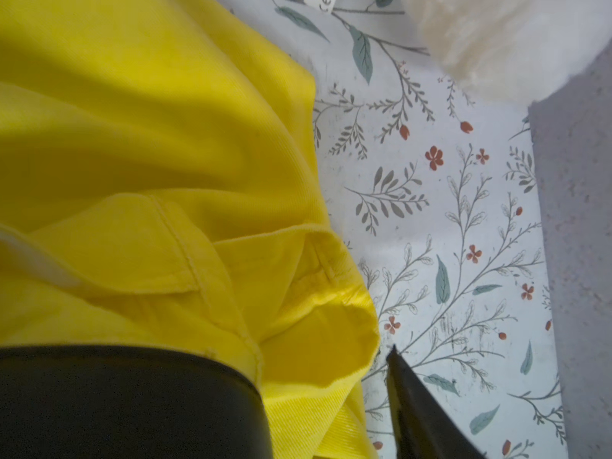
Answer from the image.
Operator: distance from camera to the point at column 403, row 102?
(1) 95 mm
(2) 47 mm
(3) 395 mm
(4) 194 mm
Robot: (4) 194 mm
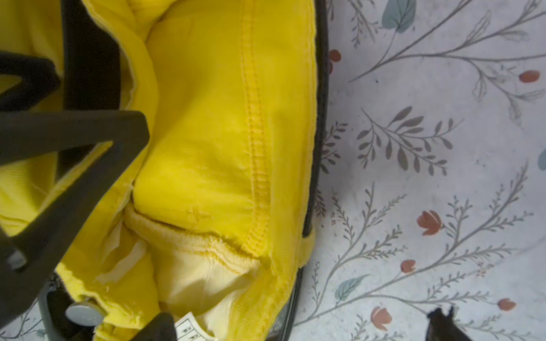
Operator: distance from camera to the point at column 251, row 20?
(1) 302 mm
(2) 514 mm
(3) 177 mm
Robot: (3) 177 mm
